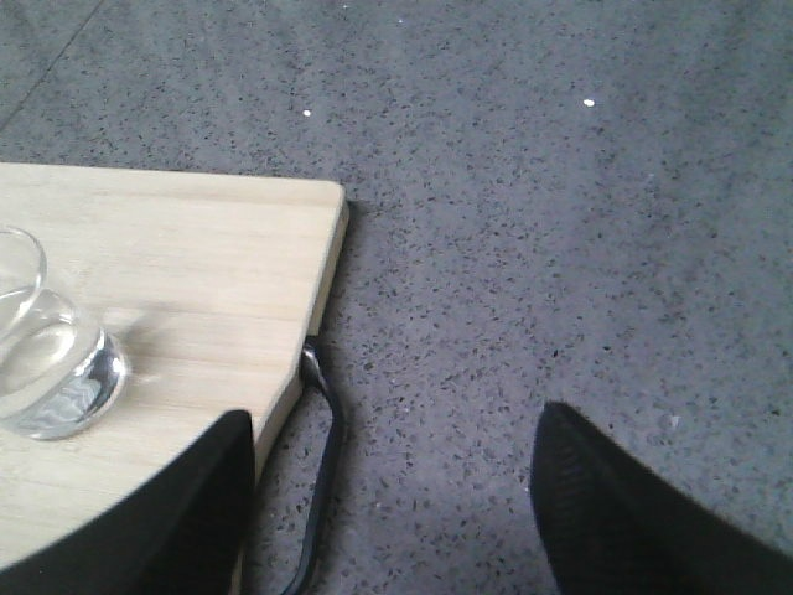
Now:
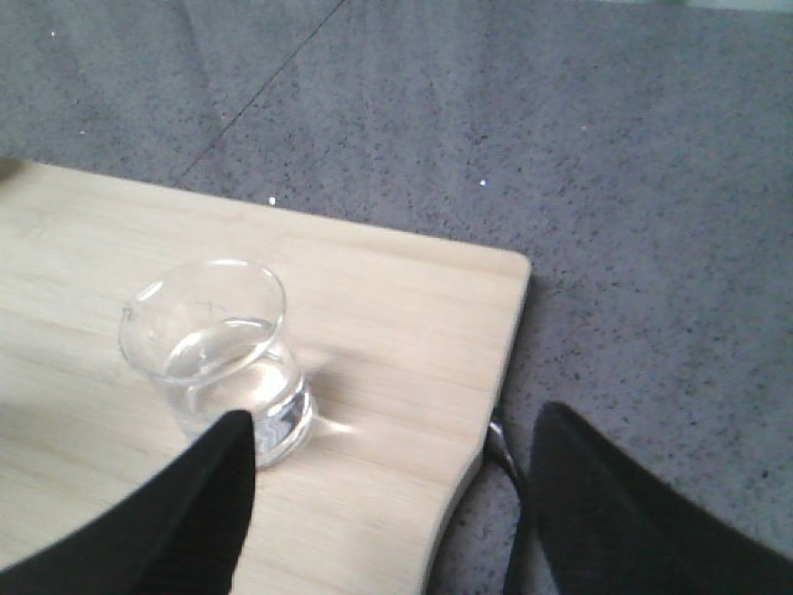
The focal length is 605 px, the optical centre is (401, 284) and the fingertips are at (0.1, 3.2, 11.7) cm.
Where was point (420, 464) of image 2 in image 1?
[233, 400]
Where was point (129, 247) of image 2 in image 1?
out of view
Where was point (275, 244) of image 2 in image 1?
[83, 205]
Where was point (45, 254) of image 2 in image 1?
out of view
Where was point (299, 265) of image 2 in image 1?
[108, 224]
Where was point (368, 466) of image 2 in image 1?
[182, 412]
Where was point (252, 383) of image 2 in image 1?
[50, 348]
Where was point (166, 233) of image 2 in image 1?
out of view
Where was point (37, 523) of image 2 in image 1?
out of view
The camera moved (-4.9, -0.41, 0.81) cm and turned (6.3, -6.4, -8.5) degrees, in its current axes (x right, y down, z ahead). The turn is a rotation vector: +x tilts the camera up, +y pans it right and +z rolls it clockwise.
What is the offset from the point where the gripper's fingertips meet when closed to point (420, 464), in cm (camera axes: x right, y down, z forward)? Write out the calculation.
In image 1: (233, 400)
Lens distortion: small
With the camera's turn undone = (233, 400) rotated by (-6.3, 6.4, 8.5) degrees = (280, 445)
Parallax in x = 280 − 420 = -140 px
Pixels from centre = 280 − 401 = -121 px
Depth = (focal length × move right − pixels from centre × move ahead) ÷ parallax = (605 × (-4.9) − (-121) × 0.81) ÷ (-140) = (-2964.5 − (-98.01)) ÷ (-140) = -2866.49 ÷ (-140) = 20.5 cm
Right of the camera = (x − centre x) × depth ÷ focal length = (420 − 401) × 20.5 ÷ 605 = 0.6 cm
Down from the camera = (y − centre y) × depth ÷ focal length = (464 − 284) × 20.5 ÷ 605 = 6.1 cm
From the fingertips = (right, down, depth) − fingertips = (0.6, 6.1, 20.5) − (0.1, 3.2, 11.7) = (0.5, 2.9, 8.8) cm
Between the fingers? no
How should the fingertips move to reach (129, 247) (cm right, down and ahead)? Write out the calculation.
In image 1: out of view, so can't triangulate
Estimated depth ≈ 29.5 cm
Right of the camera ≈ -13.1 cm
Down from the camera ≈ -1.8 cm
From the fingertips = (right, down, depth) − fingertips = (-13.1, -1.8, 29.5) − (0.1, 3.2, 11.7) = (-13.2, -5.0, 17.8) cm
Between the fingers? no
